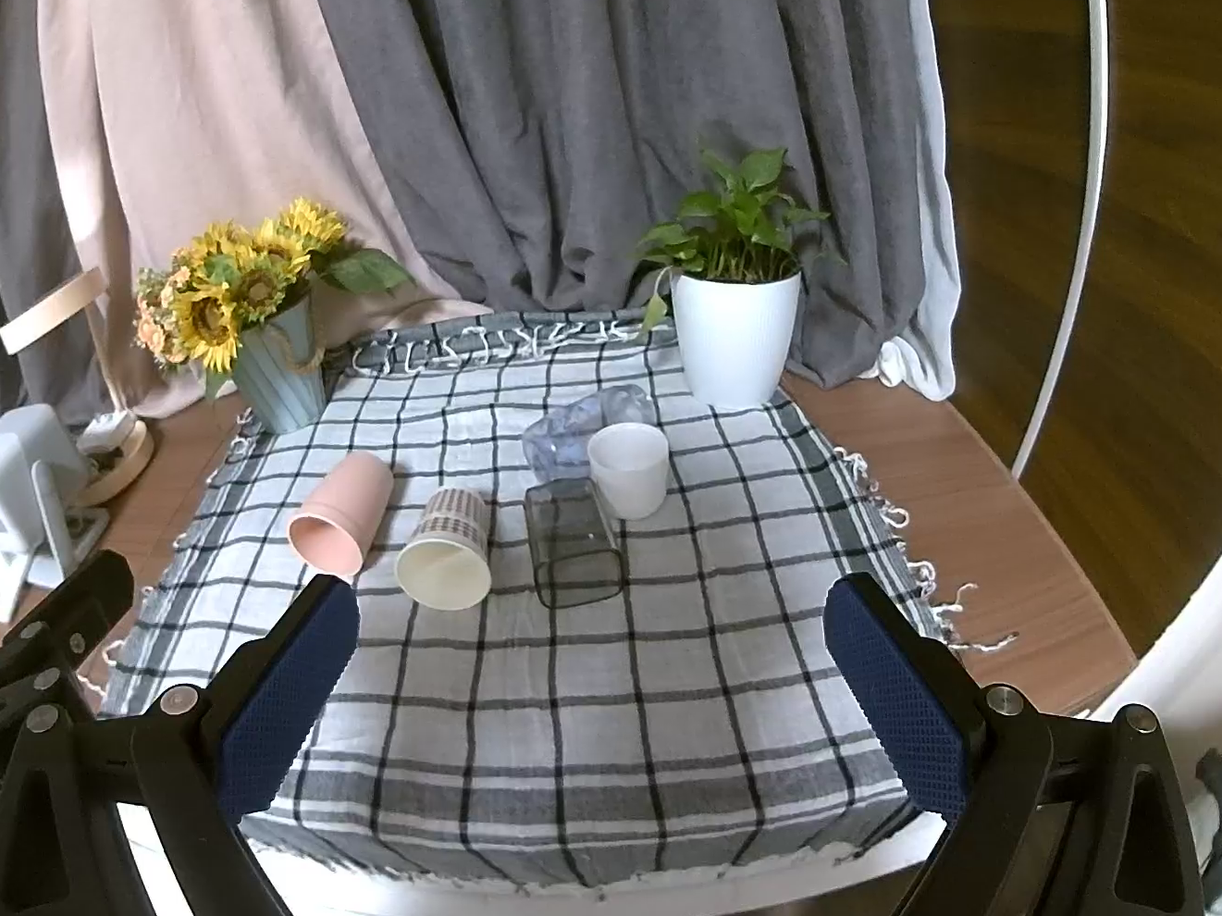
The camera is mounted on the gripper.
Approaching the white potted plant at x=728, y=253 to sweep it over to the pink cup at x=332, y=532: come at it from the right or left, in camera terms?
Right
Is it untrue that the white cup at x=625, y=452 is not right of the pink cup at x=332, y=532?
Yes
